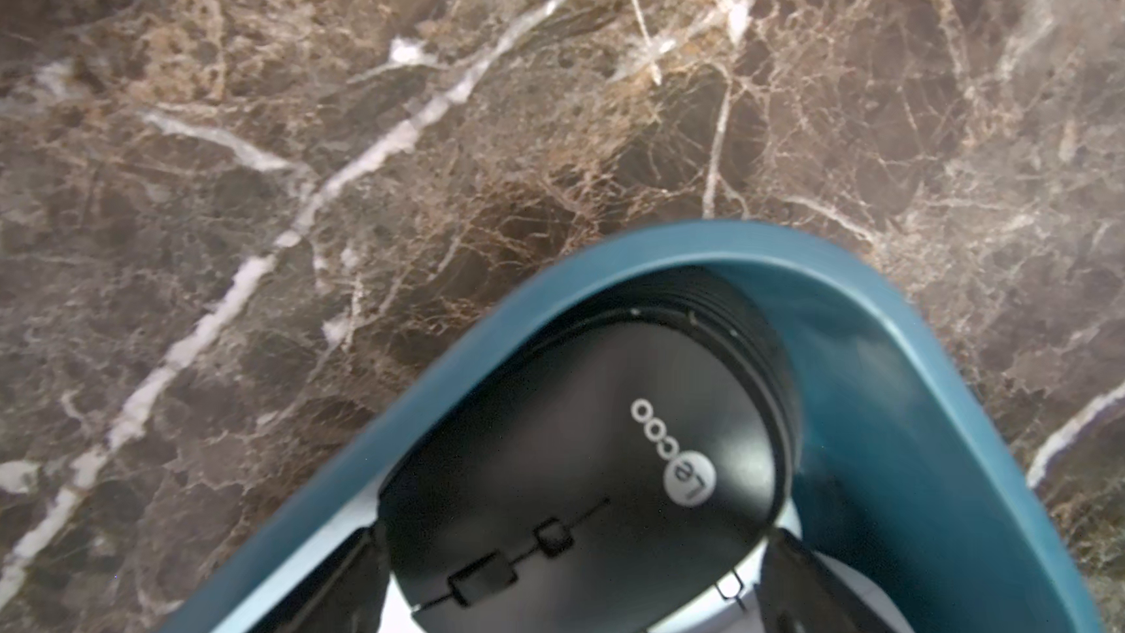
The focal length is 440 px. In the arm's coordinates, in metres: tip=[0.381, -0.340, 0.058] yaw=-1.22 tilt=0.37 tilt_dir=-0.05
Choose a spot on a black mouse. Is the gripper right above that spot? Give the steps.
Black mouse: pixel (568, 452)
Where the gripper would land: (571, 549)
Offset right in the image ≈ -0.002 m
Offset up in the image ≈ 0.026 m
Image right, in the arm's axes = (cos(yaw), sin(yaw)) = (cos(-1.22), sin(-1.22)) = (0.344, -0.939)
Image up, in the arm's axes = (-sin(yaw), cos(yaw)) = (0.939, 0.344)
Move = offset right · image right + offset up · image up = -0.002 · (0.344, -0.939) + 0.026 · (0.939, 0.344) = (0.024, 0.011) m
Goal = tip + move = (0.381, -0.340) + (0.024, 0.011) = (0.405, -0.329) m
Distance to move = √(0.024² + 0.011²) = 0.026 m
Lined up (within 0.02 m)? 0.026 ≥ 0.02, so no
